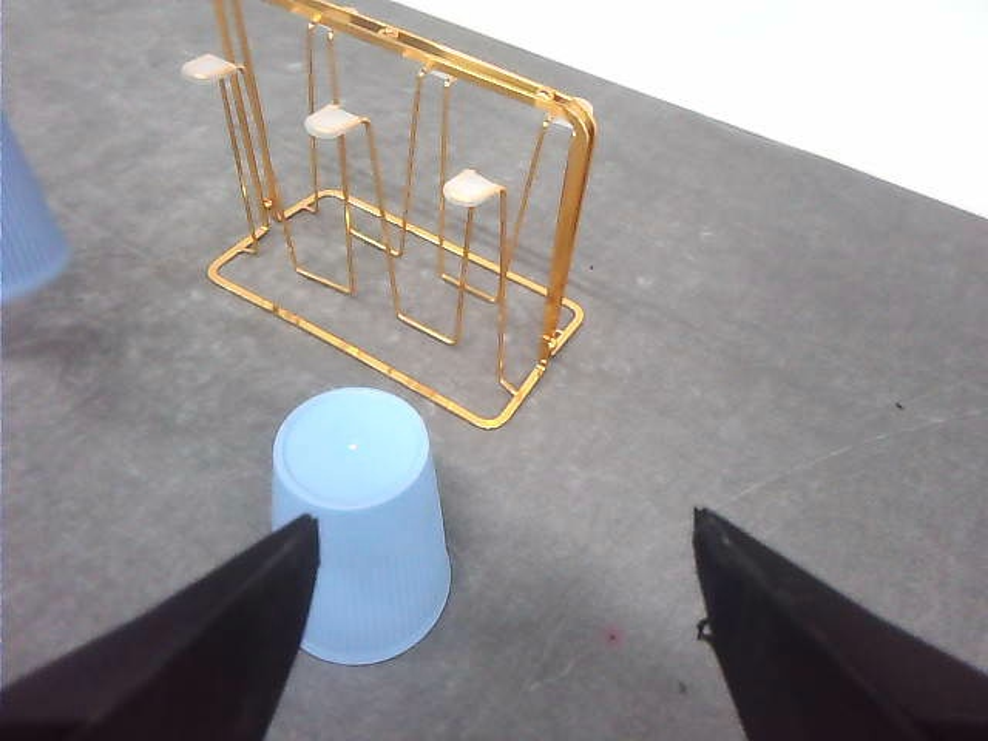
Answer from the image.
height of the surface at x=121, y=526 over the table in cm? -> About 0.0 cm
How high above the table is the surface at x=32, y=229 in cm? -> About 9.3 cm
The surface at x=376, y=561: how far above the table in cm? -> About 7.4 cm
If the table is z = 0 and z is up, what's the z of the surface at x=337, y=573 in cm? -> About 6.9 cm
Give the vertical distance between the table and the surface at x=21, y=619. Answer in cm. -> About 0.0 cm
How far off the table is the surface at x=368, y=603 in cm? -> About 4.6 cm
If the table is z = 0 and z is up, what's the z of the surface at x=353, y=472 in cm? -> About 10.6 cm
